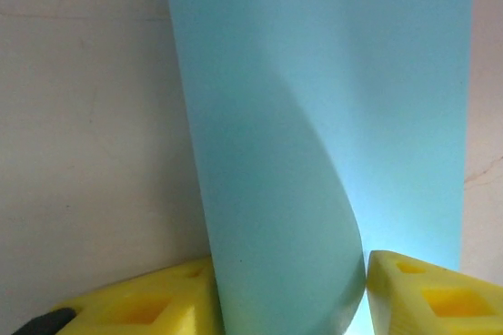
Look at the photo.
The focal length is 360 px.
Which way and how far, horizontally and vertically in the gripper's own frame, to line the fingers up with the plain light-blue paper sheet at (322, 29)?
Right: 6 mm / up: 58 mm.
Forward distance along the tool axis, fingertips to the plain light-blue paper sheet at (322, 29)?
Roughly 16 mm.
